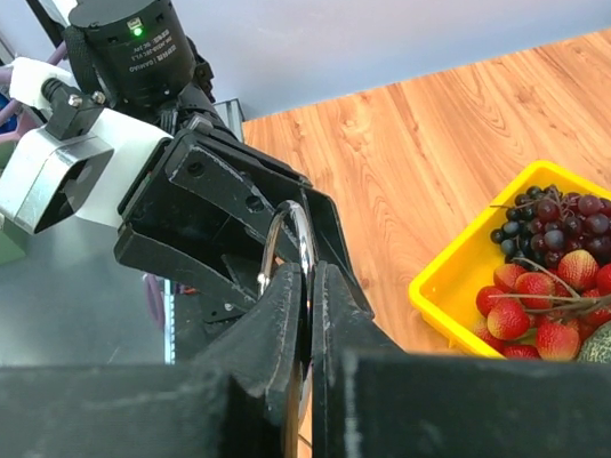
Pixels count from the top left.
Along the camera's viewing axis, the point at (107,198) is 242 mm out.
Along the camera's viewing axis, the point at (455,192) is 646 mm out.
Along the camera's viewing axis, the point at (591,252) is 477 mm out.
Along the camera's viewing axis, the point at (262,213) is 235 mm out.
Along the camera's viewing axis, the point at (477,234) is 546 mm out.
Along the camera's viewing axis, the point at (361,133) is 741 mm out.
Along the camera's viewing axis, the point at (323,202) is 283 mm out.
The estimated distance from the point at (455,192) to the point at (477,234) is 114 mm.
